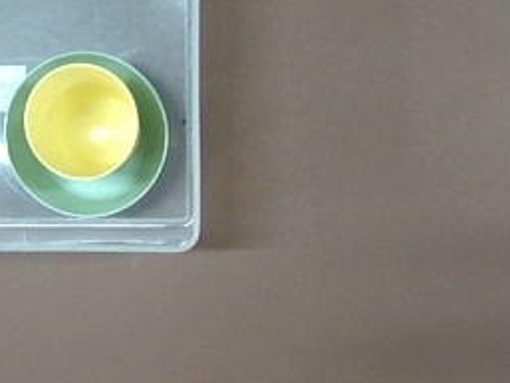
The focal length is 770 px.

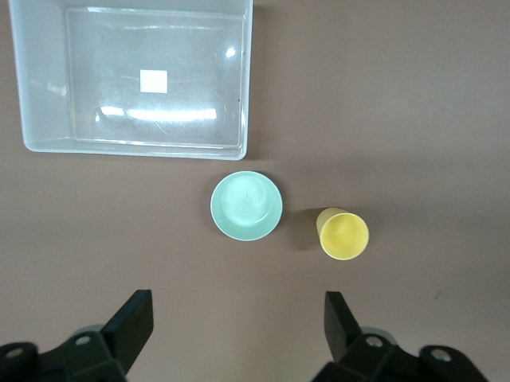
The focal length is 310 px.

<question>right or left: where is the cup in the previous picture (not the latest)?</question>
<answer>left</answer>
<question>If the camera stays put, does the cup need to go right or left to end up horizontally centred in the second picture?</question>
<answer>left</answer>
